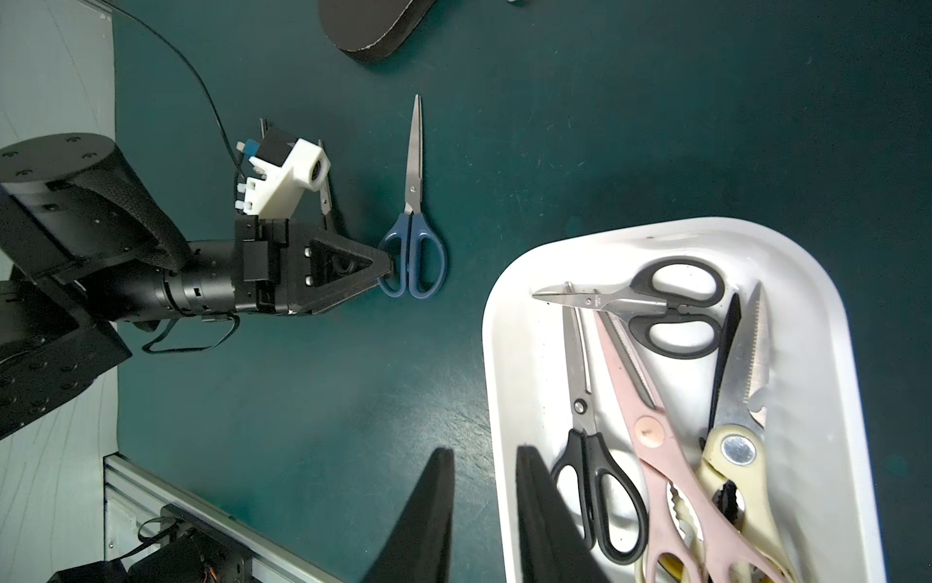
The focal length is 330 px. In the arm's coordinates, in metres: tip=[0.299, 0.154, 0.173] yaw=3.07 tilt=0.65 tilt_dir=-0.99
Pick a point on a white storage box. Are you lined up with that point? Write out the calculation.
White storage box: at (519, 353)
Spot straight below the gripper: (563, 371)
Gap right in the picture ≈ -0.027 m
Gap up in the picture ≈ 0.013 m
Picture right, in the arm's axes = (cos(yaw), sin(yaw)) = (cos(3.07), sin(3.07)) = (-0.997, 0.072)
Picture up, in the arm's axes = (-sin(yaw), cos(yaw)) = (-0.072, -0.997)
Move = gap right · picture right + gap up · picture up = -0.027 · (-0.997, 0.072) + 0.013 · (-0.072, -0.997) = (0.026, -0.015) m
Goal = tip + move = (0.299, 0.154) + (0.026, -0.015) = (0.325, 0.139) m
Length of the move = √(0.026² + (-0.015)²) = 0.030 m
Lined up (within 0.02 m)? 0.030 ≥ 0.02, so no
